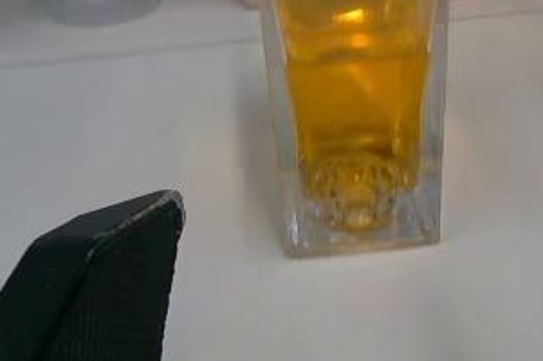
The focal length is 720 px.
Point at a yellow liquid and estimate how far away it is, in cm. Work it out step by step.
Position in the image: (381, 71)
Opposite edges: (293, 107), (422, 91)
Apparent size = √((422 - 293)² + (107 - 91)²) = 130 px
Physical size ≈ 3.8 cm
Distance from the camera = focal length × physical size / apparent size = 720 × 3.8 / 130 = 21.0 cm
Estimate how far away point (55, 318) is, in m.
0.065
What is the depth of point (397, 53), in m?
0.200
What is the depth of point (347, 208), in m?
0.225
